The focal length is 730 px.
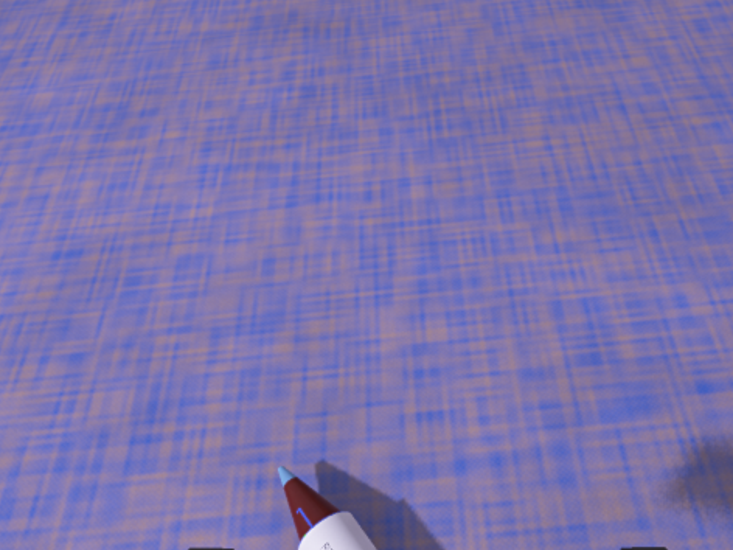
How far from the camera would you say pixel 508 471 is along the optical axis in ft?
0.73

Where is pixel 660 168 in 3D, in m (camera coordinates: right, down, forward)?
(0.124, -0.045, 0.297)

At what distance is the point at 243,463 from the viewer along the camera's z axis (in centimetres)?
23.9

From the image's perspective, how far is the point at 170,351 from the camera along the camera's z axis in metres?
0.27

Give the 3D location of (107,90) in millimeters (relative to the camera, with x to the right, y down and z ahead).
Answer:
(-131, -94, 390)

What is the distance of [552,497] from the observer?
0.703 ft

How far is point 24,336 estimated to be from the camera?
28.9 centimetres

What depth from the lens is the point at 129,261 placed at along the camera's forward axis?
0.31 metres

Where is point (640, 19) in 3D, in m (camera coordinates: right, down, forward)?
(0.142, -0.132, 0.368)

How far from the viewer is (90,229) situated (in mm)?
323

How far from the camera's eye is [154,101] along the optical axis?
37.8cm

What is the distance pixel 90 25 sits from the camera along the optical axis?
1.427 ft
